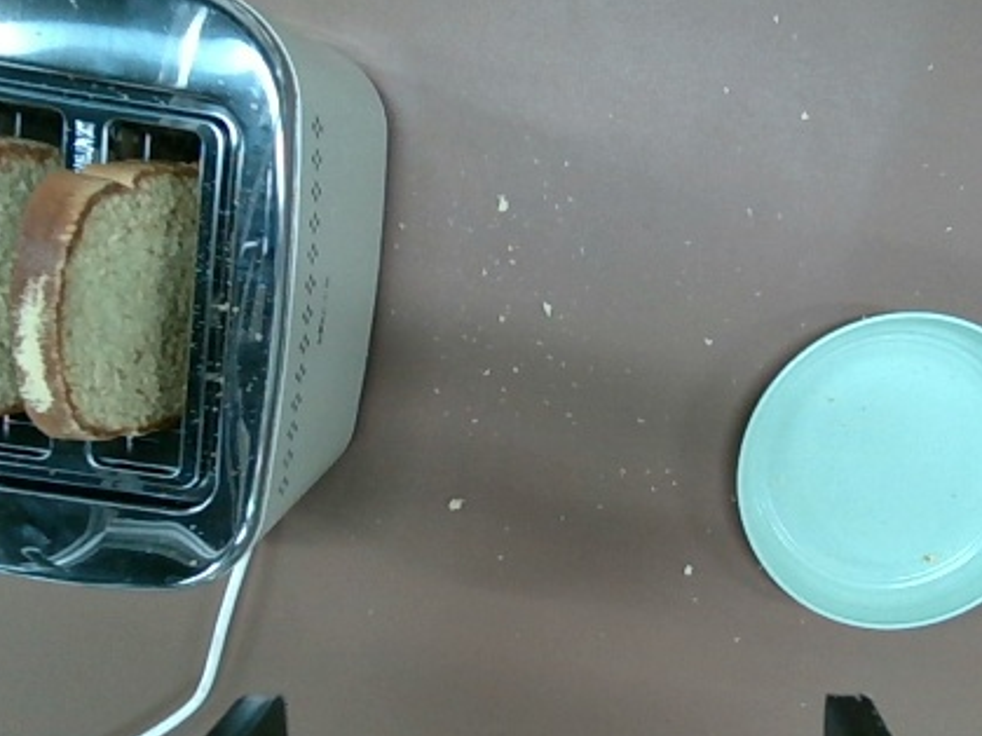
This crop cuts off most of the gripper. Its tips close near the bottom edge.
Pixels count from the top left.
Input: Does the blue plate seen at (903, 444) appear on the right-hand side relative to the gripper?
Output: Yes.
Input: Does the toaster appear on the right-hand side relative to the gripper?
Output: No.
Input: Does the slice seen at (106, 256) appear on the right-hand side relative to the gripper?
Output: No.
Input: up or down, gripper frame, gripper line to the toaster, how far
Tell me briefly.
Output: Move 16.3 cm up.
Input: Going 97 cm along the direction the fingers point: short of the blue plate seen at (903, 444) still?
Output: No.
